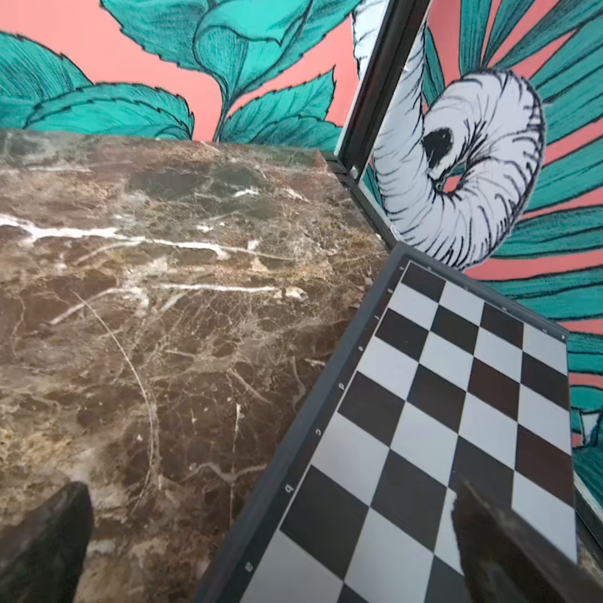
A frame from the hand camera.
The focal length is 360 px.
Query: Measure the sideways offset of the chessboard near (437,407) from the jaws. Answer in centimetres.
Result: 8.4 to the right
Query: How far does the hand have to reach forward to get level with the chessboard in centimetres? Number only.
Result: 7.8
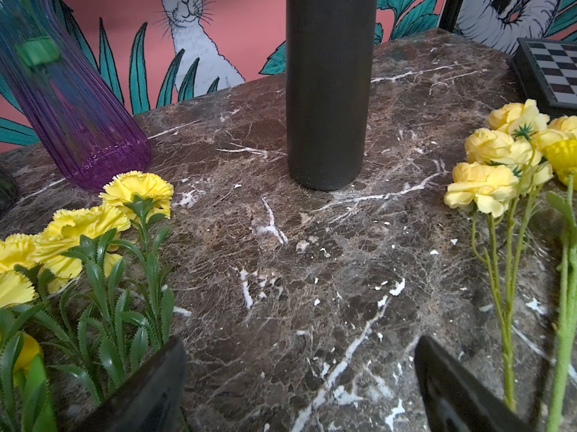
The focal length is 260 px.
Query: Measure the sideways offset of the black cylinder near (331,5) from the jaws. Answer in centimetres.
Result: 2.6 to the right
Query: How far does the hand have to reach forward to get level with the black cylinder near (331,5) in centimetres? Number only.
Result: 17.8
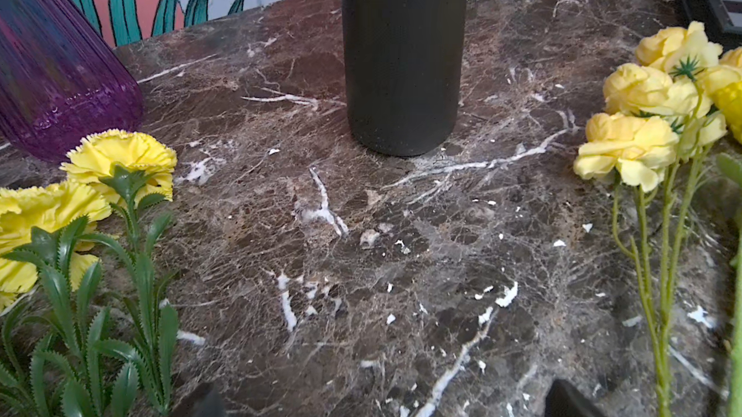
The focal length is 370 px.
Query: Measure the sideways offset of the yellow flower near (631,145) from the jaws. Answer in centimetres.
Result: 17.5 to the right
Query: How far does the hand have to reach forward to get level with the yellow flower near (631,145) in centimetres? Number only.
Result: 18.2
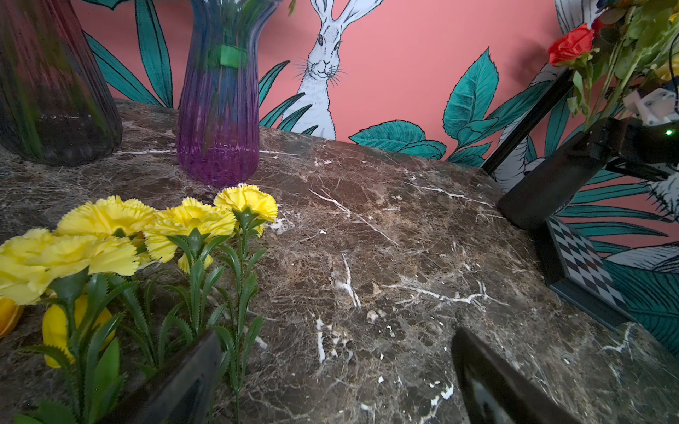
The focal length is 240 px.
Query: Measure the sideways offset of the yellow flower near (237,198) from the jaws. Answer in centimetres.
Result: 10.4 to the left
Query: How far does the hand have to reach forward to get level with the yellow flower near (237,198) in centimetres? Number only.
Result: 17.2
